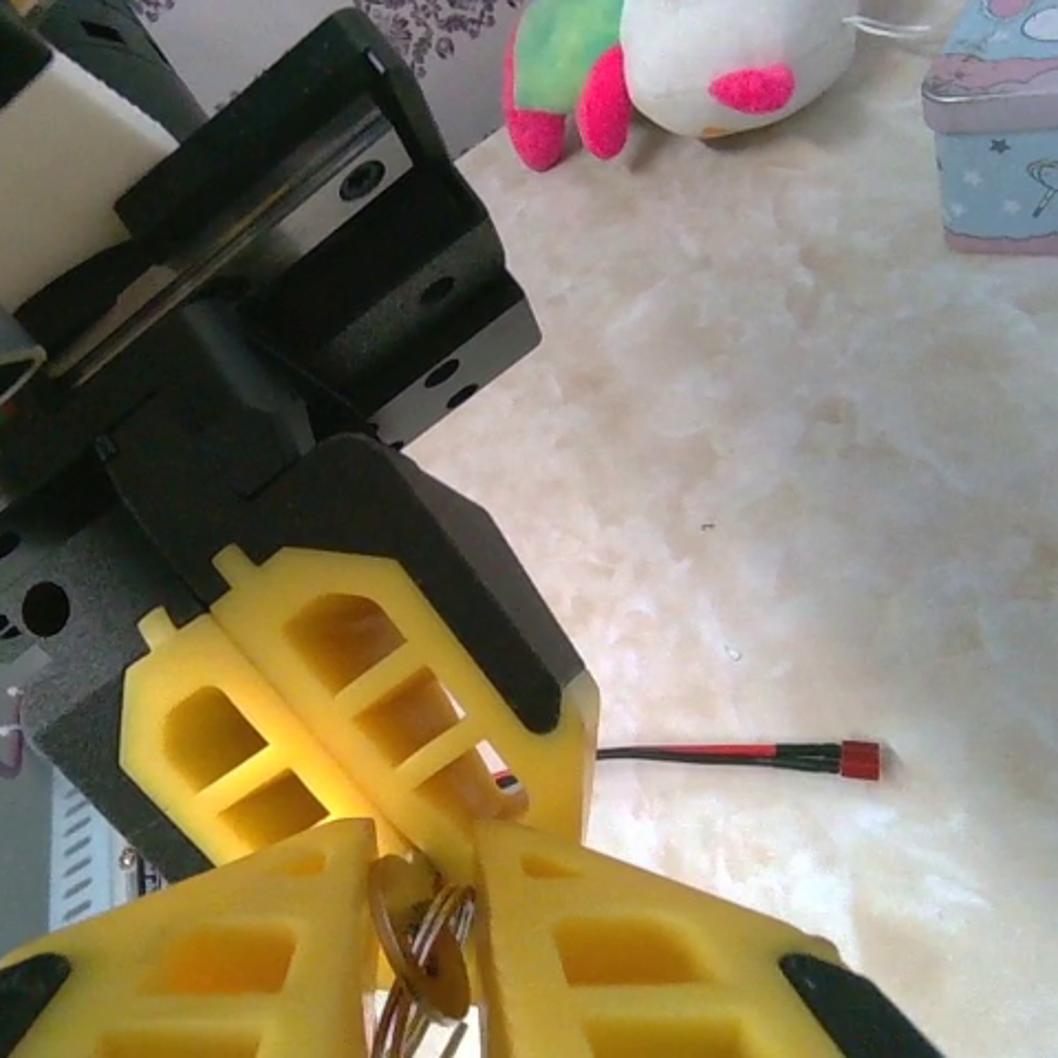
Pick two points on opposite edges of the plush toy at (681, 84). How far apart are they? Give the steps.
Physical size ≈ 17.9 cm
Edges: (505, 84), (829, 84)
Size in pixels = 829 − 505 = 324 px
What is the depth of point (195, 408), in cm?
8.8
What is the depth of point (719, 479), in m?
0.356
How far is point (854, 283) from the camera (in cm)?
37.6
